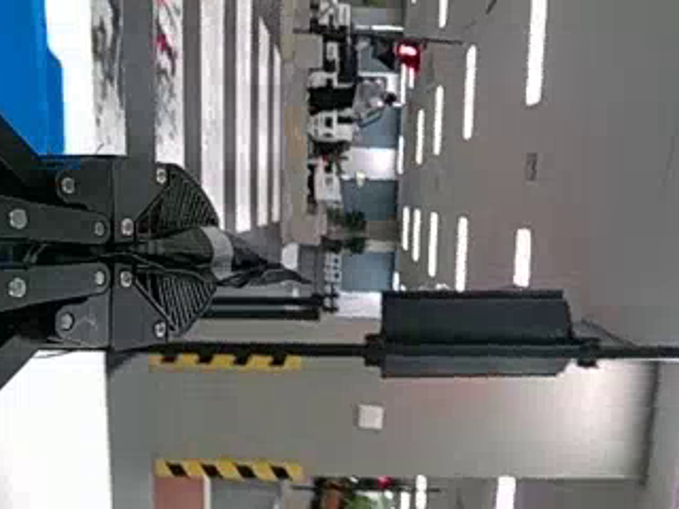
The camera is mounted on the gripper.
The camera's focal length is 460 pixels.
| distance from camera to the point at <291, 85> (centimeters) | 637 |
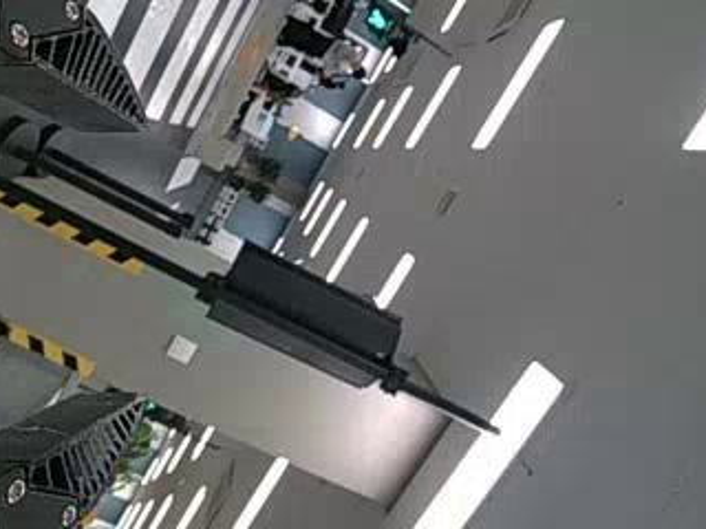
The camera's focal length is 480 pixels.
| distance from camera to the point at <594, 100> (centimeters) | 305 |
